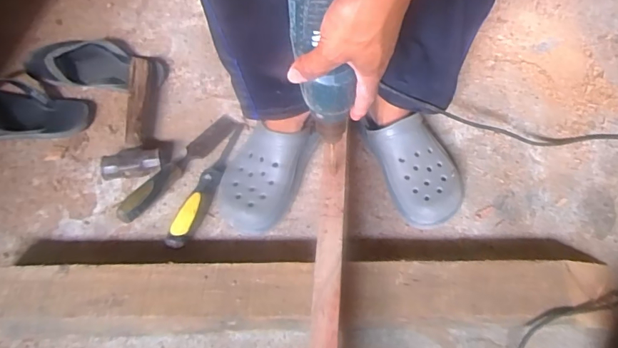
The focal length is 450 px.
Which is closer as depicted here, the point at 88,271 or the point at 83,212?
the point at 88,271

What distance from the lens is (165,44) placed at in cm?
92.7

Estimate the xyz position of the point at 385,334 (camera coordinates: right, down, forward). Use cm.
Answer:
(10.8, 21.9, 62.4)

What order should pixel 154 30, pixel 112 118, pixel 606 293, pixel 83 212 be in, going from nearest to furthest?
pixel 606 293 < pixel 83 212 < pixel 112 118 < pixel 154 30

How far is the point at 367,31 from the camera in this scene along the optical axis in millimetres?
321

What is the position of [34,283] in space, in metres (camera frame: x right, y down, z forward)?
(-0.354, 0.141, 0.652)

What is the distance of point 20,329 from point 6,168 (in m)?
0.294

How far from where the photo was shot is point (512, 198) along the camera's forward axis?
709mm

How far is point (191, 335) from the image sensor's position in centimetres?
65.2

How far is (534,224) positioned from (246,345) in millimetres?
467

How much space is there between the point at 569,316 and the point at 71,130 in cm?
82.5

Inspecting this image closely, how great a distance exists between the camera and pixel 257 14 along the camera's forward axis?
52.7cm

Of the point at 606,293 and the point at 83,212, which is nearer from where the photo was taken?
the point at 606,293

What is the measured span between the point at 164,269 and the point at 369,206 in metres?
0.310

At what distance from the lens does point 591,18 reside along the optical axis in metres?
0.913

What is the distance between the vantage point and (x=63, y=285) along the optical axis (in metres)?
0.647

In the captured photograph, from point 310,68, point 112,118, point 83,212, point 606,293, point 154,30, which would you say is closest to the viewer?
point 310,68

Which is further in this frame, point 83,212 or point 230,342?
point 83,212

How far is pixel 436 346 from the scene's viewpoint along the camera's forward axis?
24.15 inches

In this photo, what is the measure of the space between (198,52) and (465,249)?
2.076ft

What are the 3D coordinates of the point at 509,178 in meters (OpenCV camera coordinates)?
(0.340, 0.008, 0.727)

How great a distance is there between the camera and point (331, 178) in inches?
22.76

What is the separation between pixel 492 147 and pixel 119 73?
0.696 meters
